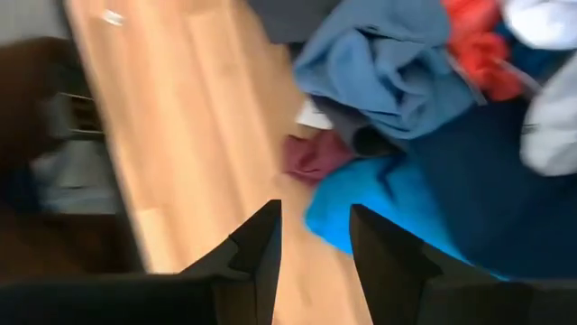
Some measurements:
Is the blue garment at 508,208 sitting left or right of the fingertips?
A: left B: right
B
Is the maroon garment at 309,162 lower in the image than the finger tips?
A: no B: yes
A
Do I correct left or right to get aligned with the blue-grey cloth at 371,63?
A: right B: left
A
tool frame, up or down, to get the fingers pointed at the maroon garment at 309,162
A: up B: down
B
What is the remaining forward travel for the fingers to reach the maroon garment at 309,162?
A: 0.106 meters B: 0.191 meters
B
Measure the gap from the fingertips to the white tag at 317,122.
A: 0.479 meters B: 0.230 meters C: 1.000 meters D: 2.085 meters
B
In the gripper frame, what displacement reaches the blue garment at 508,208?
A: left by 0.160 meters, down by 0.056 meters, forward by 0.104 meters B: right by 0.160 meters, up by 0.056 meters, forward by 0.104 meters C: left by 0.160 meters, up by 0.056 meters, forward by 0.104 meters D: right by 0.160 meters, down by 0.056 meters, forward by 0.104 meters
D
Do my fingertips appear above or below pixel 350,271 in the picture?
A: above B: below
A
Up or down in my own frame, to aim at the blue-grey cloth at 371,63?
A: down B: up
B
